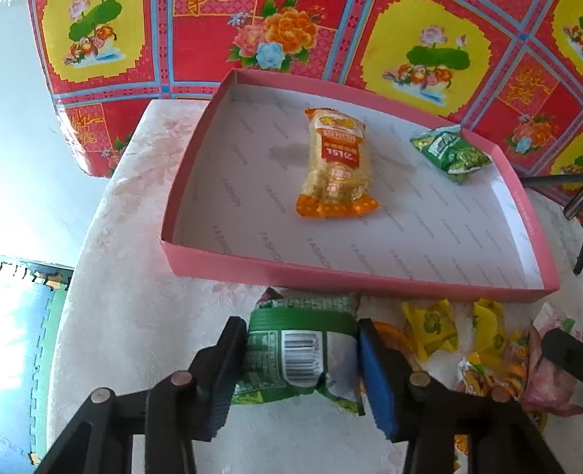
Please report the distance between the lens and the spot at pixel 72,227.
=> About 39.6 cm.
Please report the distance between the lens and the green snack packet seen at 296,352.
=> About 9.5 cm.
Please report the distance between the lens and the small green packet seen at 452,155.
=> About 20.9 cm.
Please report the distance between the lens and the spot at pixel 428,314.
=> About 12.9 cm.
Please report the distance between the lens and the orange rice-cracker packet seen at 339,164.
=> About 16.6 cm.
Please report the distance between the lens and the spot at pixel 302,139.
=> About 20.5 cm.
